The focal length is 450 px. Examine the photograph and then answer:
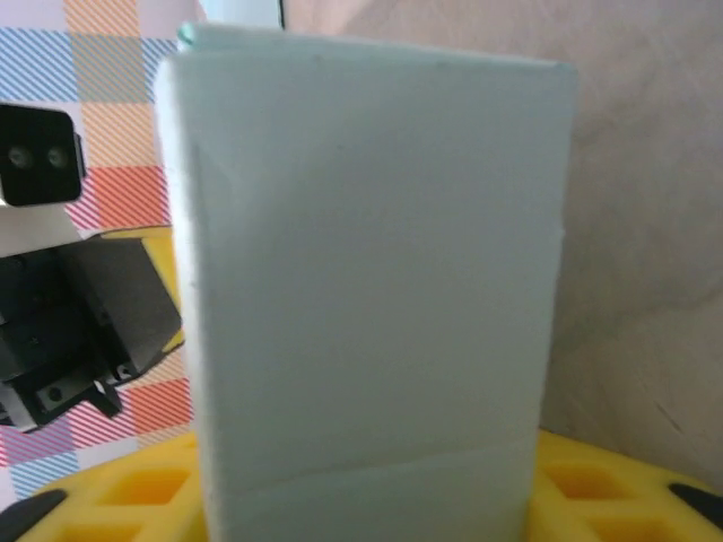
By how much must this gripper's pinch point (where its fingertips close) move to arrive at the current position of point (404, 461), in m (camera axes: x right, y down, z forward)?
(0.005, -0.010, -0.033)

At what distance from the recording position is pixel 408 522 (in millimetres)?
61

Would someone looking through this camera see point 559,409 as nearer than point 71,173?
Yes

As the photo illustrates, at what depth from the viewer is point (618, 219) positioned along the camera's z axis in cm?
7.6

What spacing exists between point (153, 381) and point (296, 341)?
759 millimetres

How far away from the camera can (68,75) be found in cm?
58.8

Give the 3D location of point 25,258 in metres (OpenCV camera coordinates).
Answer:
(-0.131, -0.006, 0.174)

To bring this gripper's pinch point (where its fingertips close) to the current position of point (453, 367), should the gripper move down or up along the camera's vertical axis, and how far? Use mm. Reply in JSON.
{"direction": "up", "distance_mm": 23}

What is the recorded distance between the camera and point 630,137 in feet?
0.238

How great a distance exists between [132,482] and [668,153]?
9.7 cm

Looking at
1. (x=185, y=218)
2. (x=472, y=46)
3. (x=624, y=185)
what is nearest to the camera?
(x=185, y=218)

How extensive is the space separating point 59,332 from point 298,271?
0.568 feet

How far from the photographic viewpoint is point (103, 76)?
0.604 meters

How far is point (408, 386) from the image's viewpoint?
2.25 inches

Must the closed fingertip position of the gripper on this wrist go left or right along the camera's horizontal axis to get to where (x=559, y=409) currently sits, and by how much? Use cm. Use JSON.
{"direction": "right", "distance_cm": 4.2}

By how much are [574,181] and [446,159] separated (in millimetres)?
44

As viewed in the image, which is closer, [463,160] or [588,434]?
[463,160]

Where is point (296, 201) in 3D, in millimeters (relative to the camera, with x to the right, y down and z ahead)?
(-7, -8, 50)

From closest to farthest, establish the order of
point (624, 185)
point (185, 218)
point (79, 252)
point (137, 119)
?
1. point (185, 218)
2. point (624, 185)
3. point (79, 252)
4. point (137, 119)

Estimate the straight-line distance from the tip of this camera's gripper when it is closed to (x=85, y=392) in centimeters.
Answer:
15.1

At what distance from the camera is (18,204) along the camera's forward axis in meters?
0.184

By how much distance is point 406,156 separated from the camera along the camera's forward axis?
5.1 cm

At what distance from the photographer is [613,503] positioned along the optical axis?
58 mm

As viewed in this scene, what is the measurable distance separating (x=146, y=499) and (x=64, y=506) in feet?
0.040

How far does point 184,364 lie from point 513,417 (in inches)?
29.56

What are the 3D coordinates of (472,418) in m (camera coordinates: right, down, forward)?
(0.016, 0.020, 0.060)

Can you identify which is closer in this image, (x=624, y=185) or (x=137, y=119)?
(x=624, y=185)
